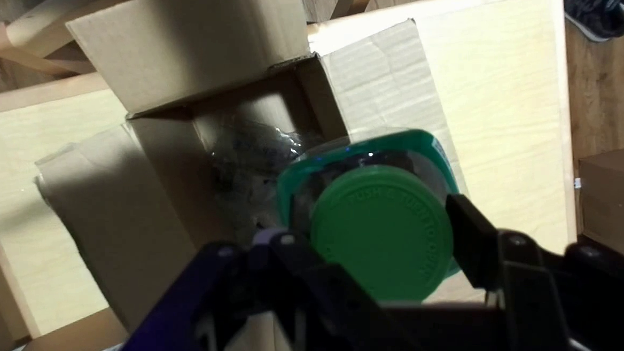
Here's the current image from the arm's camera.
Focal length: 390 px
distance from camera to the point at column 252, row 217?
0.457m
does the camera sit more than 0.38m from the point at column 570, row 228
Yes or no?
Yes
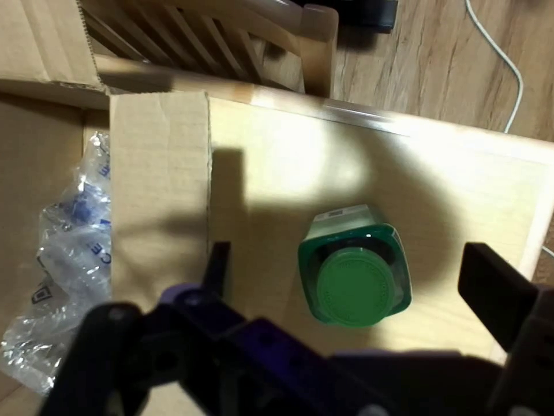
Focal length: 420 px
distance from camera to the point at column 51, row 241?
0.405m
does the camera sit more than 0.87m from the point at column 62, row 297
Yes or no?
No
